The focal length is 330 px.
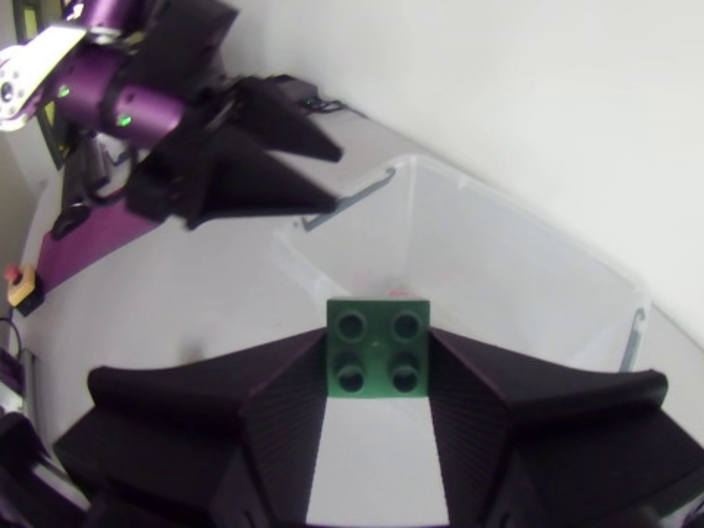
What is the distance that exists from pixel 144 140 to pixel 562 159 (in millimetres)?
555

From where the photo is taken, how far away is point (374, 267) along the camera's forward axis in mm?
390

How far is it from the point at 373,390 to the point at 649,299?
25.0cm

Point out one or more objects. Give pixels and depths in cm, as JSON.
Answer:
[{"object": "dark green brick", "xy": [377, 348], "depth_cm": 10.2}]

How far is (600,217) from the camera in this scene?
0.430 meters

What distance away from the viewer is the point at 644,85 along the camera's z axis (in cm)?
26.4

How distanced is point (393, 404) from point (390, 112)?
0.665 metres

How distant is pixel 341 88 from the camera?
86.9cm

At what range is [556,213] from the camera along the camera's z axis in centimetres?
50.6

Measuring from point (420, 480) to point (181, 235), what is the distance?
1.706 feet

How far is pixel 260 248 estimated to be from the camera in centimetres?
50.3

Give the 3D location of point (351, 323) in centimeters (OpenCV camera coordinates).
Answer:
(0.0, 1.8, 10.3)

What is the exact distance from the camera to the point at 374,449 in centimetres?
30.2

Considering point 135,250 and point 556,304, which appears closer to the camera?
point 556,304

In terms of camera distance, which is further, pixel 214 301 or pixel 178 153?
pixel 214 301

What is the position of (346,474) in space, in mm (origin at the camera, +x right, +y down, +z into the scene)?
(-10, 209, 284)

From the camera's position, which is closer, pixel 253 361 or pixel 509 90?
pixel 253 361

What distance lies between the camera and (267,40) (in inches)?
42.84
